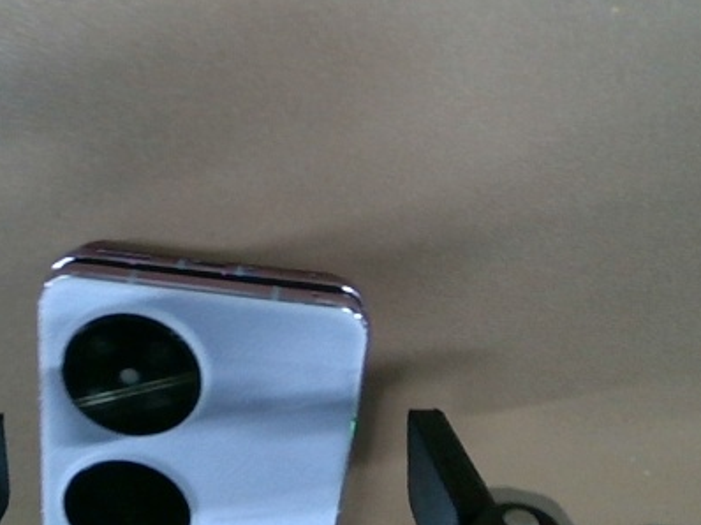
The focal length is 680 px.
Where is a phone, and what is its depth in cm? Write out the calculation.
Pixel: (203, 379)
Edges: (42, 397), (351, 437)
Apparent size = sqrt((351 - 42)^2 + (437 - 397)^2) = 312 px
Real size: about 7.3 cm
Distance = focal length * real size / apparent size = 680 * 7.3 / 312 = 15.9 cm
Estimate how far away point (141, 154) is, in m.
0.158
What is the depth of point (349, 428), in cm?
15.7
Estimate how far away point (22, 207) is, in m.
0.164
